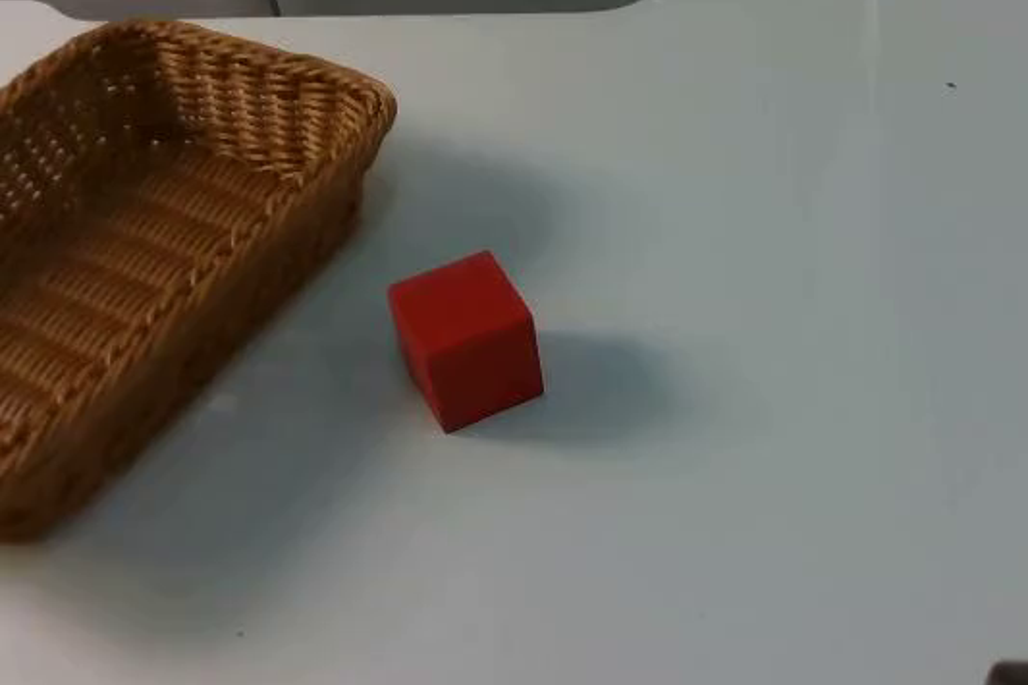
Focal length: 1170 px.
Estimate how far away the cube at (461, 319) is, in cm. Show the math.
Physical span ≈ 6.7 cm
Opposite edges: (440, 267), (498, 412)
Span in pixels = √((498 - 440)² + (412 - 267)²) = 156 px
Depth = focal length × physical span / span in pixels = 1170 × 6.7 / 156 = 50.2 cm
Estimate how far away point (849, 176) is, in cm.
61.8
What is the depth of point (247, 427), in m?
0.522
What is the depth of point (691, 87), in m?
0.680
